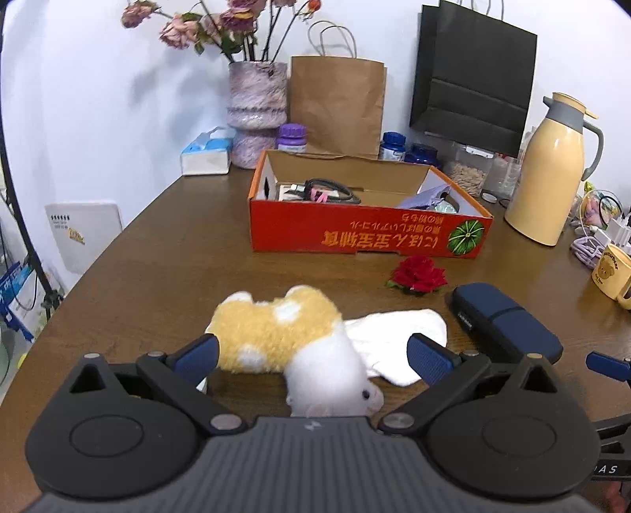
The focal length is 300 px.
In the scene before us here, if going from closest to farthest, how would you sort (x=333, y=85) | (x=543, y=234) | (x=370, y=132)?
(x=543, y=234) → (x=333, y=85) → (x=370, y=132)

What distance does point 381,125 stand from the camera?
0.607 metres

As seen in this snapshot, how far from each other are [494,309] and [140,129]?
0.889m

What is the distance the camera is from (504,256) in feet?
1.376

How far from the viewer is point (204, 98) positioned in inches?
24.52

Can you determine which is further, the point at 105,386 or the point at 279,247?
the point at 279,247

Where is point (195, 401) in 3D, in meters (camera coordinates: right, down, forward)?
(-0.031, 0.036, 0.066)

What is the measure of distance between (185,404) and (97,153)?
3.204 feet

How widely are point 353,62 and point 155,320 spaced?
1.941 ft

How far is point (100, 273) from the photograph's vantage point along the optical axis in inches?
11.88

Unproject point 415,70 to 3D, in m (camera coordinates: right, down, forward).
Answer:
(0.242, -0.457, 0.559)

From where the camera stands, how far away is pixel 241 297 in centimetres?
22.1

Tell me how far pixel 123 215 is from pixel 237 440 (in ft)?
3.292

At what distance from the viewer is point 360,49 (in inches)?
21.49

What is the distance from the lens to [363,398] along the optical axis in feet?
0.584

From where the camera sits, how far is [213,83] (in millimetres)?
600

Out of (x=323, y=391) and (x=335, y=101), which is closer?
(x=323, y=391)

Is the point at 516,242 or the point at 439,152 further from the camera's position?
the point at 439,152

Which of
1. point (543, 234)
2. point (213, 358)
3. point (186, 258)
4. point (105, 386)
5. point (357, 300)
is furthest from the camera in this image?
point (543, 234)

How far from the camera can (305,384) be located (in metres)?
0.176

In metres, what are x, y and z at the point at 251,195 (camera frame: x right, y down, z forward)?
(-0.071, -0.077, 0.325)

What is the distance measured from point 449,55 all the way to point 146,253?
2.170 feet

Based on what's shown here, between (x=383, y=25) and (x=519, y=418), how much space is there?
0.750m
